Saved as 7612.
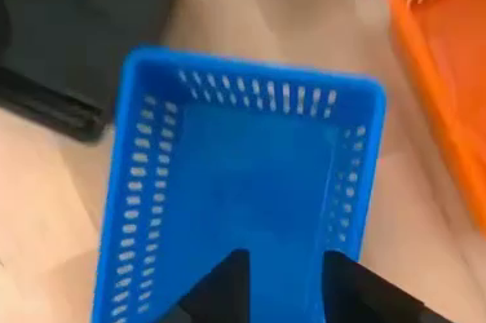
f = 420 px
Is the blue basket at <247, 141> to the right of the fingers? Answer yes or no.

no

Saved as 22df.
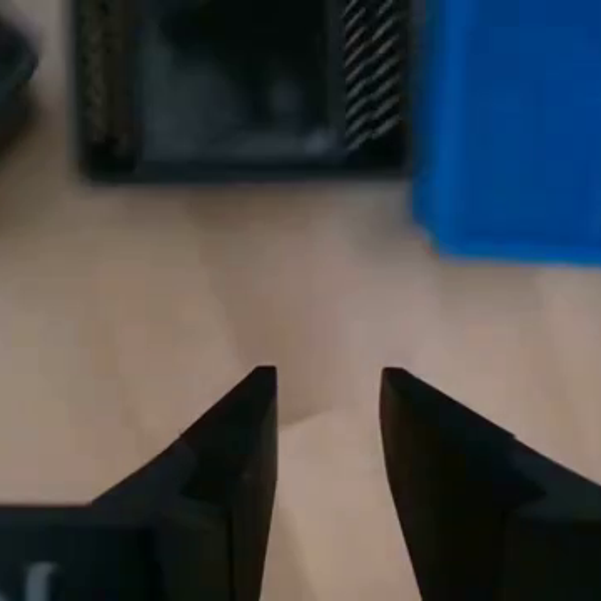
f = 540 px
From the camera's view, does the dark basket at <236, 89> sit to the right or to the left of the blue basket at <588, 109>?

left

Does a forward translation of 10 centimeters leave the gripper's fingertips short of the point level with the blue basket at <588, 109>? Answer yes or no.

yes

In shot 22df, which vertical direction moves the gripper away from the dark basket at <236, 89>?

down

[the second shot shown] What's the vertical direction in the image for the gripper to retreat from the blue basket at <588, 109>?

down

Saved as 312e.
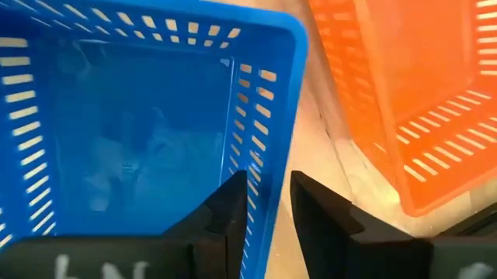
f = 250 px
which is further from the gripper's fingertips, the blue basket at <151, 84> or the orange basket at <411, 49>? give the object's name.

the orange basket

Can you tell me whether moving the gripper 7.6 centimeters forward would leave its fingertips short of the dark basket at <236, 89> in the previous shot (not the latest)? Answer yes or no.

yes

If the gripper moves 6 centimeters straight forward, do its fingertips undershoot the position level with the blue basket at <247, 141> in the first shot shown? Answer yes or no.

yes

